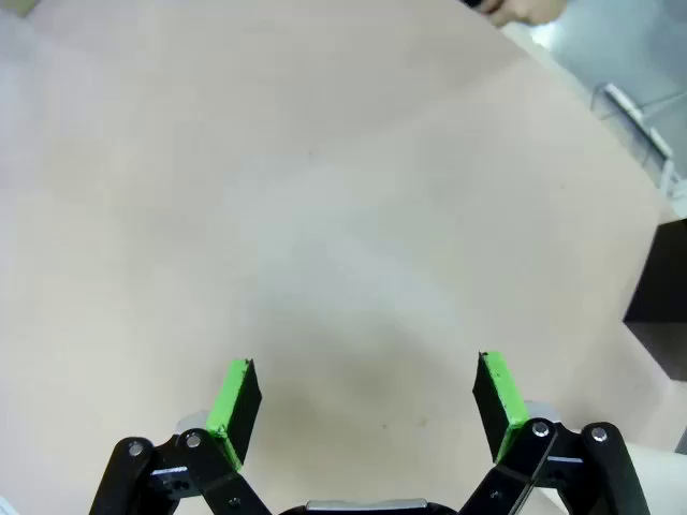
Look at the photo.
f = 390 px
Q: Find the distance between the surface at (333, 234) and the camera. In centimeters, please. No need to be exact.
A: Around 25 centimeters.
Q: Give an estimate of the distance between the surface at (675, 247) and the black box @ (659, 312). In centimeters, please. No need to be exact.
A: Somewhere around 7 centimeters.
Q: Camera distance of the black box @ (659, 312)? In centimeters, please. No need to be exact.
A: The depth is 24 centimeters.
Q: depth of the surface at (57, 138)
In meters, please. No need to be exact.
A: The surface at (57, 138) sits about 0.23 meters away.
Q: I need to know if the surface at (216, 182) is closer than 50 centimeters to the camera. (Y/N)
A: Y
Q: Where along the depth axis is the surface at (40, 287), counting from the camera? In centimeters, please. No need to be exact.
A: I'd say 22 centimeters.
